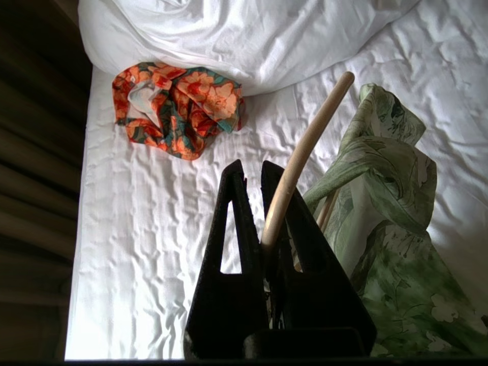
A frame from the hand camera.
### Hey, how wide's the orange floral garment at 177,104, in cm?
It measures about 22.6 cm.

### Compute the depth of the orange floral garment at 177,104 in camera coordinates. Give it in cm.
81.1 cm from the camera.

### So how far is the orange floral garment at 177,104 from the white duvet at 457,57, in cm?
Around 62.8 cm, point to point.

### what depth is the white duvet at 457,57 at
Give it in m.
0.680 m from the camera.

